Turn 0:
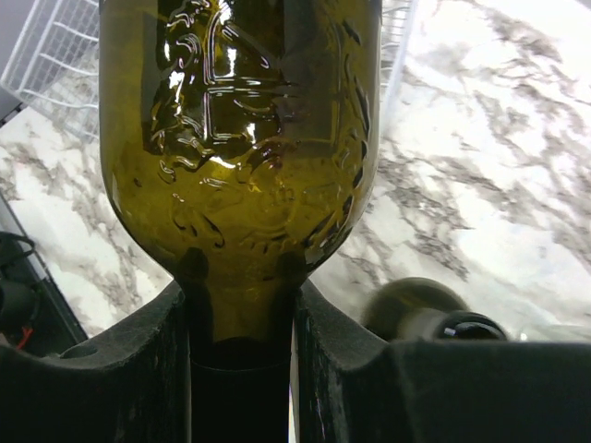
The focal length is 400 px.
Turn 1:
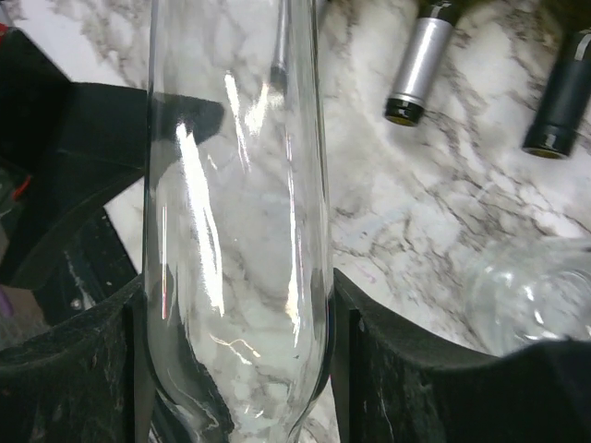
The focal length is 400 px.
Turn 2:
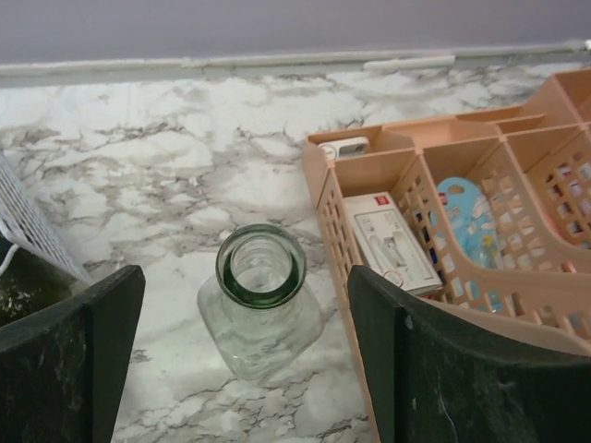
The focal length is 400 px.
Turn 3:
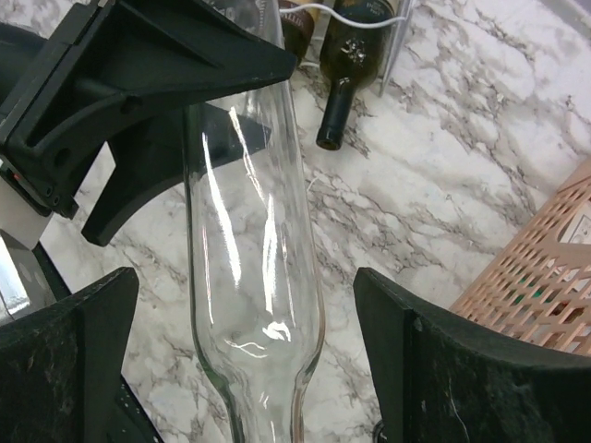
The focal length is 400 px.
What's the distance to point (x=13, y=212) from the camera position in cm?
16.5cm.

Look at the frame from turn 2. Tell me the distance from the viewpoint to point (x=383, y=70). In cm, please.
51.6cm.

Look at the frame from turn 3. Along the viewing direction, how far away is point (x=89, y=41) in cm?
14.5cm.

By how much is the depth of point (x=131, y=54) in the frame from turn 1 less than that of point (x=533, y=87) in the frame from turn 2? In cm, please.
12.9cm.

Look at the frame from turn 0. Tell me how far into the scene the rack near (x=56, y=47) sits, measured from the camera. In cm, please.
52.8cm.

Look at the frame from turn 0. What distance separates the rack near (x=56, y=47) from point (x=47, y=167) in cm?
17.0cm.

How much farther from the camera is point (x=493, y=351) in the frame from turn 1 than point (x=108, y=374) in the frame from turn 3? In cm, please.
19.8cm.

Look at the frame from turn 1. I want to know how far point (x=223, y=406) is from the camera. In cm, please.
10.2cm.

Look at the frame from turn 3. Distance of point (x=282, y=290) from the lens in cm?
16.3cm.

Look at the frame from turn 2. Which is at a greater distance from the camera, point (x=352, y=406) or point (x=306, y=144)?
Point (x=306, y=144).

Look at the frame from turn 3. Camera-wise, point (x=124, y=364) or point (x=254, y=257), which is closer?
Point (x=254, y=257).

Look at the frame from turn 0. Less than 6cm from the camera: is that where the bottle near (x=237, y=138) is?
No.

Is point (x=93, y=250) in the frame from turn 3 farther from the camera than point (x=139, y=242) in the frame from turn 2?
Yes.

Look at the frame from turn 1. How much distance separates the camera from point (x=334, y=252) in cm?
34.5cm.

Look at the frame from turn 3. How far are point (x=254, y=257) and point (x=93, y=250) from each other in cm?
36.8cm.

